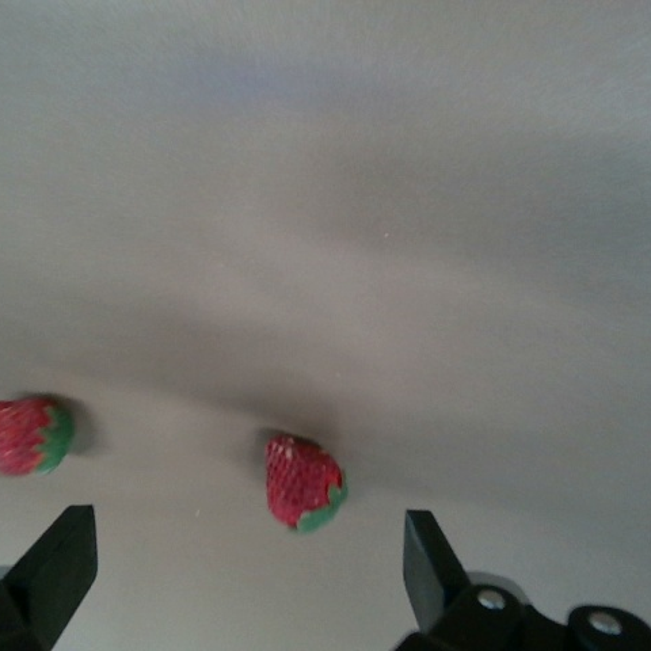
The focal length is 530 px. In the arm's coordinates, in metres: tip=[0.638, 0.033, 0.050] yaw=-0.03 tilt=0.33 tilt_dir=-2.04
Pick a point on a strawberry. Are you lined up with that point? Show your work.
Strawberry: at (305, 480)
Where the gripper would land: (280, 420)
Gap right in the image ~ 0.012 m
Gap up in the image ~ -0.015 m
Image right, in the arm's axes = (cos(yaw), sin(yaw)) = (cos(-0.03), sin(-0.03)) = (1.000, -0.030)
Image up, in the arm's axes = (-sin(yaw), cos(yaw)) = (0.030, 1.000)
Move = gap right * image right + gap up * image up = 0.012 * (1.000, -0.030) + (-0.015) * (0.030, 1.000) = (0.012, -0.015) m
Goal = tip + move = (0.638, 0.033) + (0.012, -0.015) = (0.650, 0.018) m
Length of the move = sqrt(0.012**2 + (-0.015)**2) = 0.019 m
Lined up (within 0.02 m)? 0.019 < 0.02, so yes
